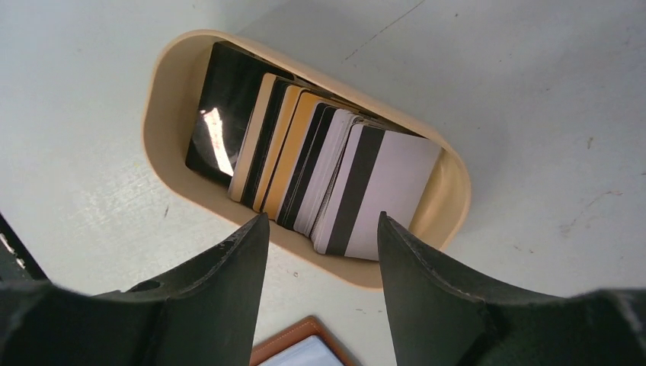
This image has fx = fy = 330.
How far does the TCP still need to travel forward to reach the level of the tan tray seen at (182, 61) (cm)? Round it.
About 9 cm along the axis.
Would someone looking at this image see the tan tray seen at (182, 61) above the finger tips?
Yes.
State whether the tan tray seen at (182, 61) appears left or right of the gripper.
The answer is left.
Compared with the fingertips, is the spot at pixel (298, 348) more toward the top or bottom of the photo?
The spot at pixel (298, 348) is nearer the bottom of the photo than the fingertips.
